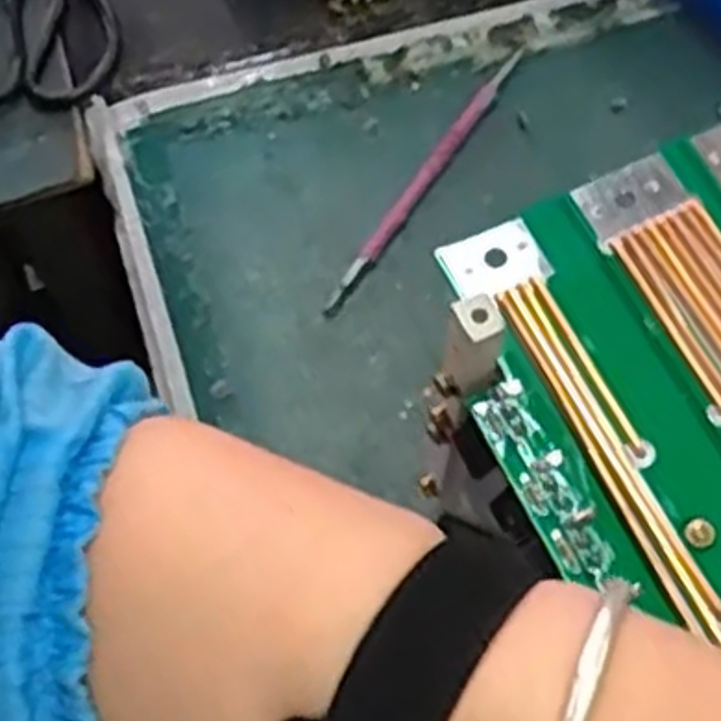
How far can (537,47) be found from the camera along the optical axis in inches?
24.97

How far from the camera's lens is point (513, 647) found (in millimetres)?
211

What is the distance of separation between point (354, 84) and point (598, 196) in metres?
0.314

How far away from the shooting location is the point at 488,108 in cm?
61.7

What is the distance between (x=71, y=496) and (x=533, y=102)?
452 millimetres

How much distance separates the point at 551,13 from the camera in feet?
2.113

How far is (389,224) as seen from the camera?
0.584 metres

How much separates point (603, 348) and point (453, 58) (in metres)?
0.350

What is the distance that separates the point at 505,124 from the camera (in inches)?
24.22

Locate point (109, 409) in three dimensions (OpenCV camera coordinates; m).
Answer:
(-0.054, 0.011, 0.247)

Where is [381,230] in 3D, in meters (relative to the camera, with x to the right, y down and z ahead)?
(0.011, -0.067, 0.583)

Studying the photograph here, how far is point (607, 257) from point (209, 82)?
0.354 m

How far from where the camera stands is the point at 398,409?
0.557m

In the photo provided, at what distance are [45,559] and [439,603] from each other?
0.078m

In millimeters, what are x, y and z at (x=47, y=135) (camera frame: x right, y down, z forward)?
(-169, -121, 614)

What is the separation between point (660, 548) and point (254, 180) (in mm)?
358

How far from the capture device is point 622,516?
30.1cm

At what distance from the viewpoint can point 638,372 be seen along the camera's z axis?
12.44 inches
